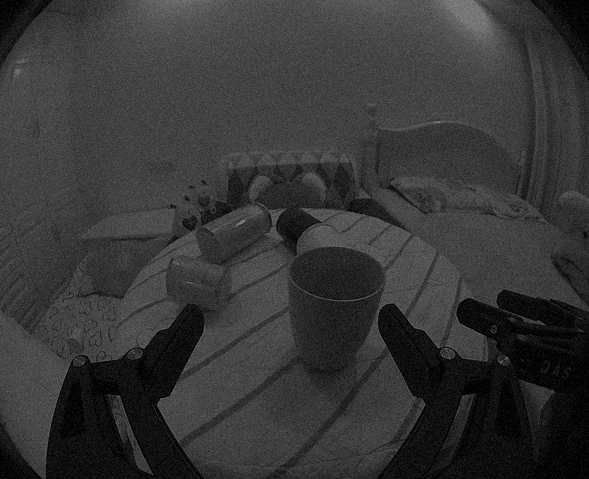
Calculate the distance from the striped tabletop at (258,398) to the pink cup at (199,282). 14.1 cm
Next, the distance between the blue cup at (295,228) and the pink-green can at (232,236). 10.1 cm
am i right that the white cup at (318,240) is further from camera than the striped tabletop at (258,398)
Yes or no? Yes
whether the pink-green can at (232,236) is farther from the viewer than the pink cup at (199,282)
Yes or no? Yes
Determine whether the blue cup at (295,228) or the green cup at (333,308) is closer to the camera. The green cup
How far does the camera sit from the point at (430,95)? 102.7 cm
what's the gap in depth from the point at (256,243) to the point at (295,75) 59.3 cm
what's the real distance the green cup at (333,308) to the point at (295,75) 130.4 cm
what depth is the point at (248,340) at 22.6 cm
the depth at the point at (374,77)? 100.6 cm
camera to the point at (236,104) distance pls 109.5 cm
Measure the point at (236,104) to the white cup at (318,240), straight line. 115.1 cm
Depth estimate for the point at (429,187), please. 108.9 cm
